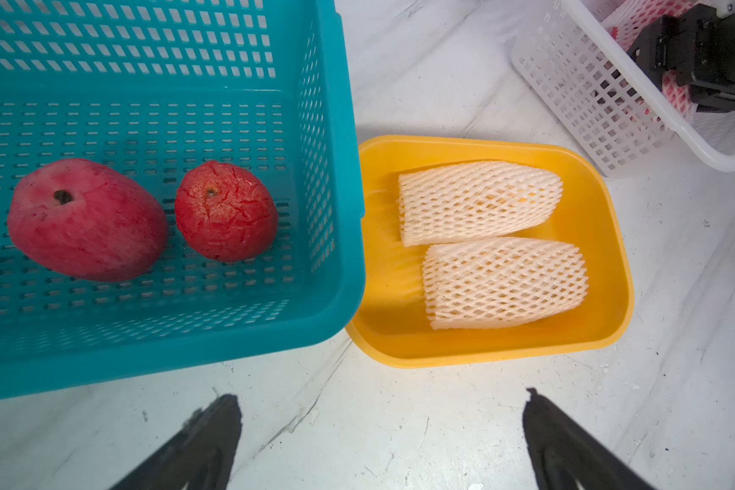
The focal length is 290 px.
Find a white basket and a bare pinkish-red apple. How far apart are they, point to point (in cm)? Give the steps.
White basket: at (587, 80), depth ≈ 29.1 cm
Bare pinkish-red apple: at (88, 225), depth ≈ 17.1 cm
Gap in the image plane ≈ 41.0 cm
Depth gap = 29.1 - 17.1 = 12.0 cm
Distance = √(gap in the image plane² + depth gap²) = √(41.0² + 12.0²) = 42.7 cm
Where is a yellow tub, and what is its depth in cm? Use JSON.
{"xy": [389, 328], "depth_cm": 25.3}
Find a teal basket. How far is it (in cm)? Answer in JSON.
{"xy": [153, 85], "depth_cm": 26.1}
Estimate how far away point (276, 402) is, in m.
0.23
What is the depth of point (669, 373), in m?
0.30
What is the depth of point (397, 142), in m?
0.23
